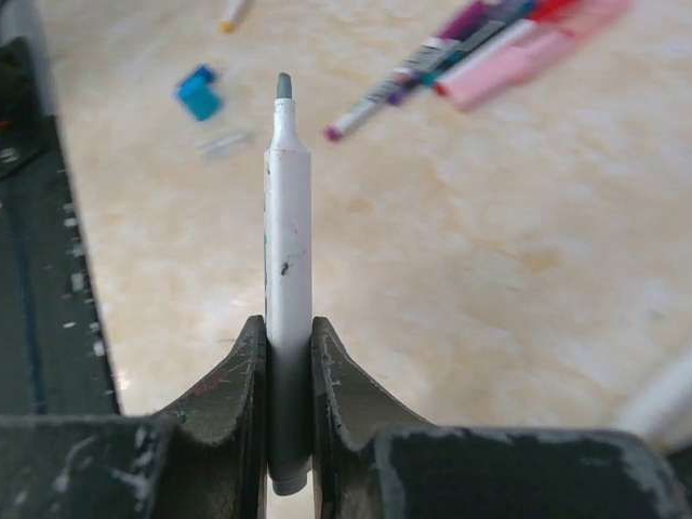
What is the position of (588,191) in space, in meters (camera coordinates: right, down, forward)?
(0.134, -0.037, 0.269)

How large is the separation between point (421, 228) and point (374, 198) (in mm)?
38

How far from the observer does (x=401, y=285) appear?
28.2 cm

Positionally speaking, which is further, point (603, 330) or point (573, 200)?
point (573, 200)

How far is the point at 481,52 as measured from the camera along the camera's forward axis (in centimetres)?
31.1

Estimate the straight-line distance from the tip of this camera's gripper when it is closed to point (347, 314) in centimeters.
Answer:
13.8

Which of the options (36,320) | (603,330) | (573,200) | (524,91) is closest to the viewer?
(603,330)

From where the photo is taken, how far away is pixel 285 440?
0.11m

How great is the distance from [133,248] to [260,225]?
111 millimetres

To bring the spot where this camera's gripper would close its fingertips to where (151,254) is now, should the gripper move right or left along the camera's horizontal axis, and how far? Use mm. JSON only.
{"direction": "left", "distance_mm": 132}

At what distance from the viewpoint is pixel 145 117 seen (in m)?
0.41

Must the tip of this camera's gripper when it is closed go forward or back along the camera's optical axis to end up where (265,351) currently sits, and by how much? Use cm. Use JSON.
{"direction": "back", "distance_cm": 3.4}

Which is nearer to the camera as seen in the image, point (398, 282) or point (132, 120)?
point (398, 282)

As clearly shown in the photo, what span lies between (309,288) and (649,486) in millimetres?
93

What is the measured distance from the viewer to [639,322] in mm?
239

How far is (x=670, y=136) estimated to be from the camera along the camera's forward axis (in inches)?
10.50

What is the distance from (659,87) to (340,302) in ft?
0.72

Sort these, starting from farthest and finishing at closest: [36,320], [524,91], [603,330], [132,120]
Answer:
[132,120] > [36,320] > [524,91] > [603,330]

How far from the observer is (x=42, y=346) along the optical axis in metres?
0.34

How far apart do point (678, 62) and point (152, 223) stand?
0.36 meters

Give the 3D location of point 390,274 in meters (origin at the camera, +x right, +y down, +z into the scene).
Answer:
(0.026, 0.009, 0.286)

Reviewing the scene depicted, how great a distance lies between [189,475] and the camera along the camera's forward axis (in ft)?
0.13

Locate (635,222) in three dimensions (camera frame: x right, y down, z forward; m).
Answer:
(0.151, -0.019, 0.257)

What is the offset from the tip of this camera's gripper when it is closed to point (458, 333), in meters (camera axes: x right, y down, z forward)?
(0.078, 0.019, 0.114)

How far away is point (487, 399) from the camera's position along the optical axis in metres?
0.25

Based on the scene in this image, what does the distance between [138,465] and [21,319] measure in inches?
16.19

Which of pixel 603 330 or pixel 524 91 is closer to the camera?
pixel 603 330
